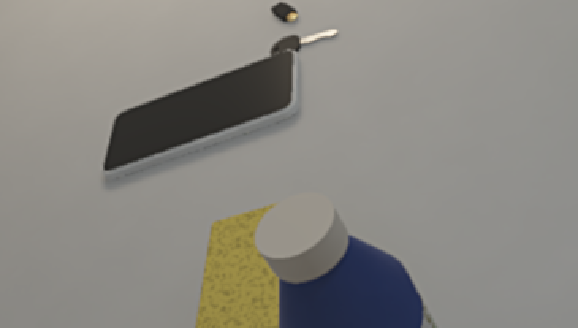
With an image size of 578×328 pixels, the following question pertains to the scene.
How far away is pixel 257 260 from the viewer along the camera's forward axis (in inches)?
18.98

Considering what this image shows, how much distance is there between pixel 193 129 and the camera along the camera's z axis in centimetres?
66.0

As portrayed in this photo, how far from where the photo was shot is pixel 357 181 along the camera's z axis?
55.7cm

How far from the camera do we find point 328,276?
1.050 ft

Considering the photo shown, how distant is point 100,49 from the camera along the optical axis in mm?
834

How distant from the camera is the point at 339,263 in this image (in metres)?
0.321

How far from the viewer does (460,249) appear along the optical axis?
0.482 metres

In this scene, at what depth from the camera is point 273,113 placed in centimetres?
63.2

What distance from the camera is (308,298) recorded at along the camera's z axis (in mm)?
323
